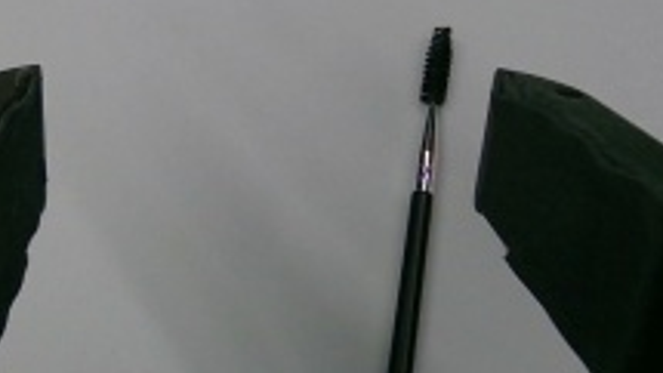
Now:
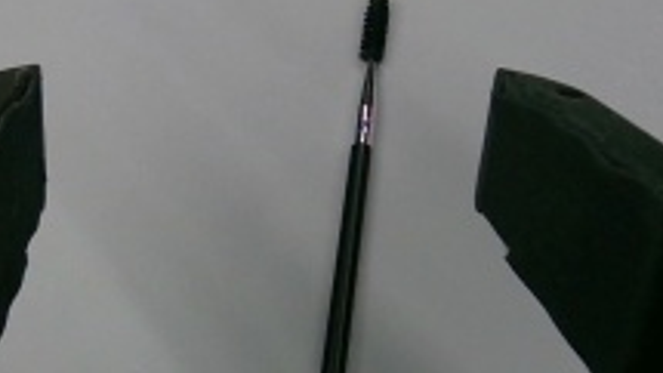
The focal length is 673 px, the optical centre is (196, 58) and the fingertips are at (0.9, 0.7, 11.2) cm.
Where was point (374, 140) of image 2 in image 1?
[436, 187]
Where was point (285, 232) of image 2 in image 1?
[316, 257]
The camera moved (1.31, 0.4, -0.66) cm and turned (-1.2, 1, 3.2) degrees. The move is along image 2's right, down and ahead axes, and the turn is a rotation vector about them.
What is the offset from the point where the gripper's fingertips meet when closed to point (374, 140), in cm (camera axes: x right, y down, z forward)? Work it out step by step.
Match in image 1: (436, 187)
Lens distortion: small
Corrected for the turn = (436, 187) rotated by (1.2, -1, -3.2) degrees = (428, 159)
Parallax in x = 428 - 374 = 54 px
Pixels from centre = 428 - 196 = 232 px
Depth = (focal length × move right - pixels from centre × move ahead) / parallax = (673 × 1.31 - 232 × (-0.66)) / 54 = (881.63 - (-153.12)) / 54 = 1034.75 / 54 = 19.2 cm
Right of the camera = (x - centre x) × depth / focal length = (374 - 196) × 19.2 / 673 = 5.1 cm
Down from the camera = (y - centre y) × depth / focal length = (140 - 58) × 19.2 / 673 = 2.3 cm
From the fingertips = (right, down, depth) - fingertips = (5.1, 2.3, 19.2) - (0.9, 0.7, 11.2) = (4.2, 1.6, 8.0) cm
Would closing now pinch that exact spot? no
